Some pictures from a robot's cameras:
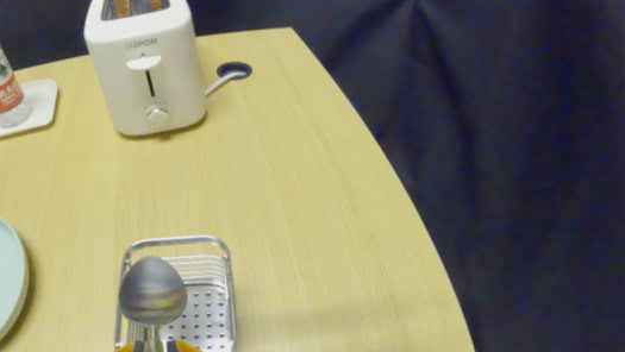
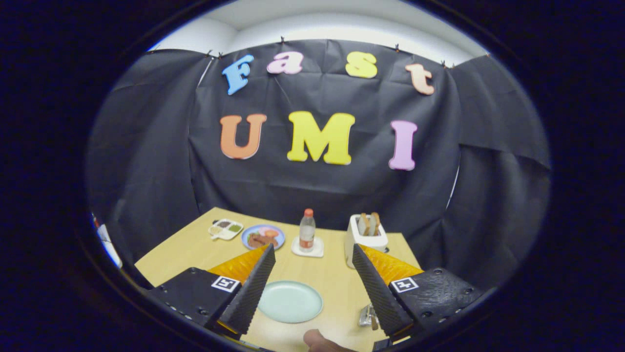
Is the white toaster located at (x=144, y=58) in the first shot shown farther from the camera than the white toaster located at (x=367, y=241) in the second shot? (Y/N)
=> N
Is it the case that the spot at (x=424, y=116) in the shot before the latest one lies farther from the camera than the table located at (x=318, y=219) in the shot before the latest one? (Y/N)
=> Y
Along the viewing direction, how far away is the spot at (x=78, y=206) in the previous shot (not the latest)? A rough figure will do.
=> about 363 millimeters
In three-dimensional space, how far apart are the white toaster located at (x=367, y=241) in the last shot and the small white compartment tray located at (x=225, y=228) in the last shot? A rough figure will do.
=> about 643 millimeters
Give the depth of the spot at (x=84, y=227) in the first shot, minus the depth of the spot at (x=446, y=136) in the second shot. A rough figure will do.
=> -340 millimeters
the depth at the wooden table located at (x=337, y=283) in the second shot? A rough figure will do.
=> about 422 millimeters
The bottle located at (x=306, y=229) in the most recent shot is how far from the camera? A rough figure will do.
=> about 552 millimeters
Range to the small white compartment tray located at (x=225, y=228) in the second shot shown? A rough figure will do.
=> about 644 millimeters
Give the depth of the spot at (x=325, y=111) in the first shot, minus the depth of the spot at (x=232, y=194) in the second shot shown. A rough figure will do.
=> -385 millimeters
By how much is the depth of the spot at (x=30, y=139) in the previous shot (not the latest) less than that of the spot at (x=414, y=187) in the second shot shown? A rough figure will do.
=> 374 millimeters
